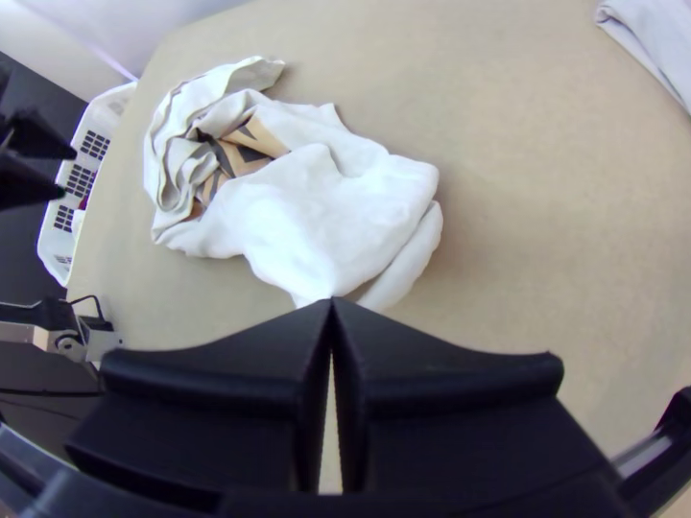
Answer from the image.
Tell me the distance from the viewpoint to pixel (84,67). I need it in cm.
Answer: Pixel (84,67) sits about 82.6 centimetres away.
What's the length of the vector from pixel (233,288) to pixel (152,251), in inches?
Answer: Estimated: 7.3 inches.
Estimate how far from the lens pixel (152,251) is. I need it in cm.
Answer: Around 43.7 centimetres.
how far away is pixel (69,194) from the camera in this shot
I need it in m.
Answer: Approximately 0.797 metres.
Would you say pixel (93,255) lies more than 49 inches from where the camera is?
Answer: no
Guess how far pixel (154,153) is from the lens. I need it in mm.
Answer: Its depth is about 361 millimetres.
